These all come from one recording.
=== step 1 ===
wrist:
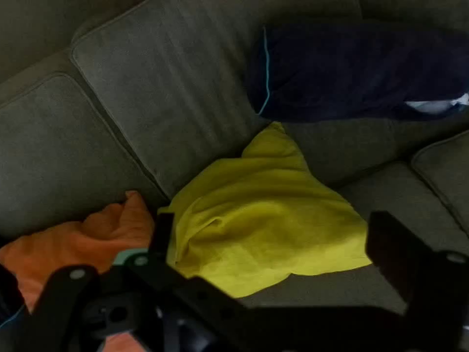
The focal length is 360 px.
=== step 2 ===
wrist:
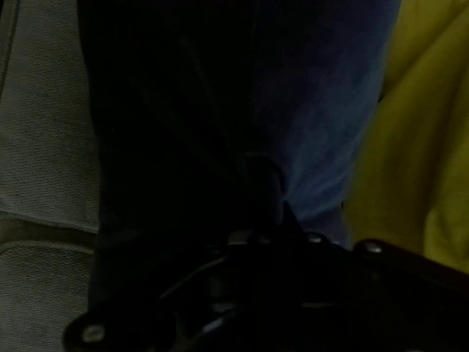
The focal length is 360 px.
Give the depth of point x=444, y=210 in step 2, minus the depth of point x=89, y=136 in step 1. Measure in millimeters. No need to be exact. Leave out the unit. -512
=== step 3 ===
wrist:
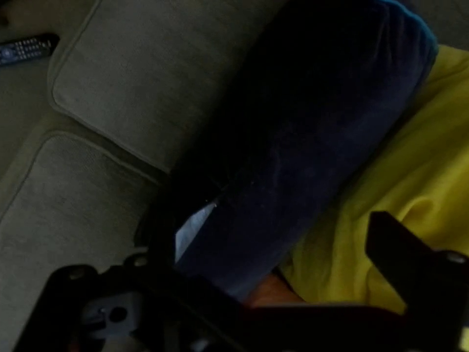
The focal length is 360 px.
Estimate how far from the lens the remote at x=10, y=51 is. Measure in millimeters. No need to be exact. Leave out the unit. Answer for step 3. 820
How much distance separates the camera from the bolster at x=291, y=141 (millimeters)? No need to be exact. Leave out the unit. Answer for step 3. 383
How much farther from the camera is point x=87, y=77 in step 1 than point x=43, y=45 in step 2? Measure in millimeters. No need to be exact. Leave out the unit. 413
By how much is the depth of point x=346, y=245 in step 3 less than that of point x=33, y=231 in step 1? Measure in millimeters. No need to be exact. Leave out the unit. 503
